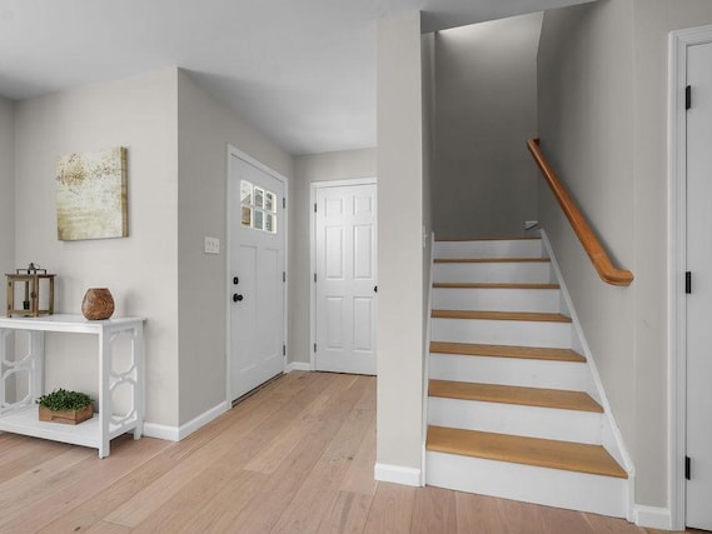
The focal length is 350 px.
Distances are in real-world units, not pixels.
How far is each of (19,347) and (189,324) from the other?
1.43m

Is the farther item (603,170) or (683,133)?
(603,170)

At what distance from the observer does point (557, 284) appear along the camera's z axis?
8.13 feet

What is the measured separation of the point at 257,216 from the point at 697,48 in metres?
2.99

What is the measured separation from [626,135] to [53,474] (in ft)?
10.8

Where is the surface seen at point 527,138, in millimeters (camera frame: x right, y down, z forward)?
(1805, -1361, 3765)

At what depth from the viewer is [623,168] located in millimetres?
1607

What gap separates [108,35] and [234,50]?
2.18 feet

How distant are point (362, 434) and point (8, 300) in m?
2.57

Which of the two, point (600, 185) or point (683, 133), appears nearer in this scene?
point (683, 133)

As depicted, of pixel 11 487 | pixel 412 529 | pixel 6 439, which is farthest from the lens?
pixel 6 439

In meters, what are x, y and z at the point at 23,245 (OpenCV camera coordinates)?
(-2.50, -0.16, 2.61)

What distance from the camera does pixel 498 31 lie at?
12.6 ft

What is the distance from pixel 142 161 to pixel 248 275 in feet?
4.00

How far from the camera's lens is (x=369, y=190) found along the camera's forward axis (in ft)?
12.2

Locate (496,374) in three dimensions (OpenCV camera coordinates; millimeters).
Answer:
(820, 631, 2091)

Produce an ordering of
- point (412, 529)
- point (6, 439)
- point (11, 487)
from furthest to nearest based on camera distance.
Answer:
point (6, 439), point (11, 487), point (412, 529)

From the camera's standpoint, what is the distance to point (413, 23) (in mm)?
1781

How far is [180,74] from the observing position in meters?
2.29

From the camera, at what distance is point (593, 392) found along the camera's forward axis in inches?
74.6

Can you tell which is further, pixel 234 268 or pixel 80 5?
pixel 234 268

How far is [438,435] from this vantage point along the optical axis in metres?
1.86

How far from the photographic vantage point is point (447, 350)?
7.05 feet
